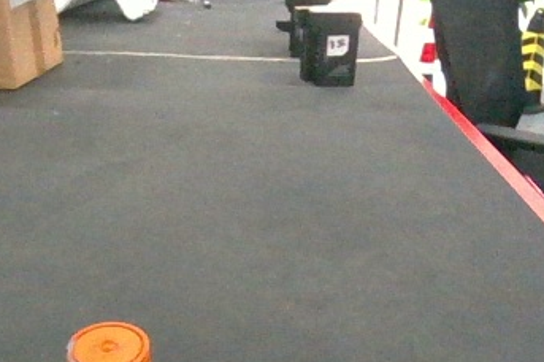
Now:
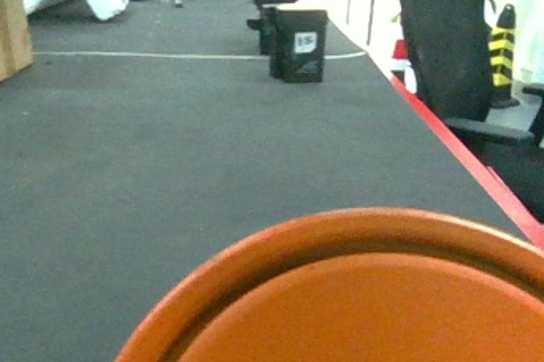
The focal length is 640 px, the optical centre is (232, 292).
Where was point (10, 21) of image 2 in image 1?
[41, 20]
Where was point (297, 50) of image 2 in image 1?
[329, 53]
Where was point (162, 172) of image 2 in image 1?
[193, 174]
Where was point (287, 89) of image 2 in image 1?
[319, 92]
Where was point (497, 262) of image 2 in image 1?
moved
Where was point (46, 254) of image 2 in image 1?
[78, 257]
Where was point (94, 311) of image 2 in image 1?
[126, 317]
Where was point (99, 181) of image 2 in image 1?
[129, 183]
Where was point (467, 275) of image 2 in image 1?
moved
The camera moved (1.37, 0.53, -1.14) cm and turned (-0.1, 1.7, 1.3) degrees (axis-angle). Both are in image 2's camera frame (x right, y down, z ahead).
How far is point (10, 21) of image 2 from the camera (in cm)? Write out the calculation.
Same point in image 1: (41, 20)
Lens distortion: small
Without the rotation = (41, 20) rotated by (0.1, -1.7, -1.3) degrees = (14, 21)
Disparity in x = 14 − 10 = 4 px, too small to triangulate
Depth ≈ 123.6 cm
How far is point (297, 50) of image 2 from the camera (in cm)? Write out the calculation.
Same point in image 1: (329, 53)
Lens distortion: small
Without the rotation = (329, 53) rotated by (0.1, -1.7, -1.3) degrees = (304, 51)
Disparity in x = 304 − 297 = 7 px, too small to triangulate
Depth ≈ 120.8 cm
